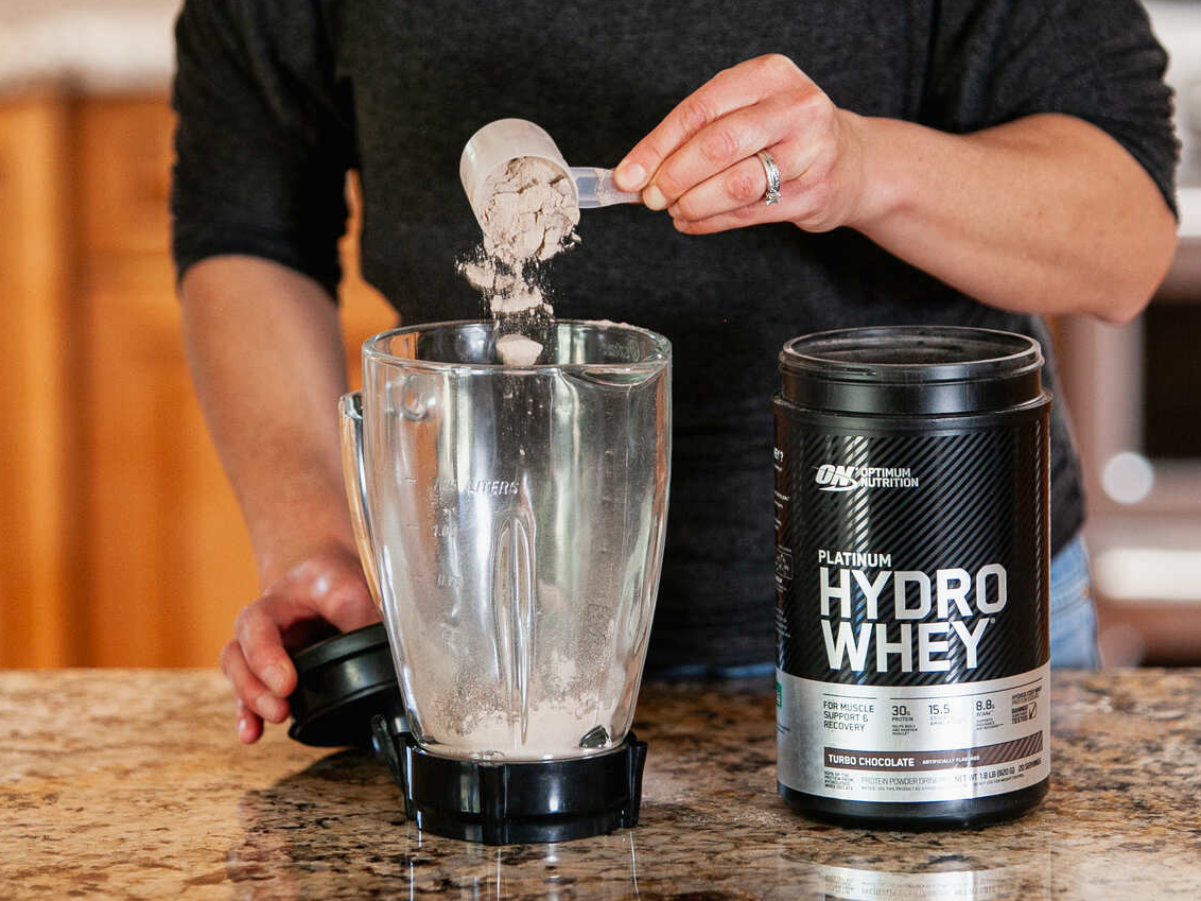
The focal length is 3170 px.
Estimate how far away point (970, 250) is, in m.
1.721
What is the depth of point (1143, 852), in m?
1.383
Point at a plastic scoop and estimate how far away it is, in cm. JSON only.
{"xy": [531, 145], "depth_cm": 147.4}
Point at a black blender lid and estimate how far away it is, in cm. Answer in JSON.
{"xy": [343, 688], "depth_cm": 151.2}
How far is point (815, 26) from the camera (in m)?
1.871
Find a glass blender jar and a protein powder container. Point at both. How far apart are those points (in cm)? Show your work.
Glass blender jar: at (515, 566), depth: about 143.7 cm
Protein powder container: at (912, 575), depth: about 137.0 cm
Difference across the image: about 17.6 cm
Depth difference = 143.7 - 137.0 = 6.7 cm
Straight-line distance = sqrt(difference across the image^2 + depth difference^2) = sqrt(17.6^2 + 6.7^2) = 18.8 cm
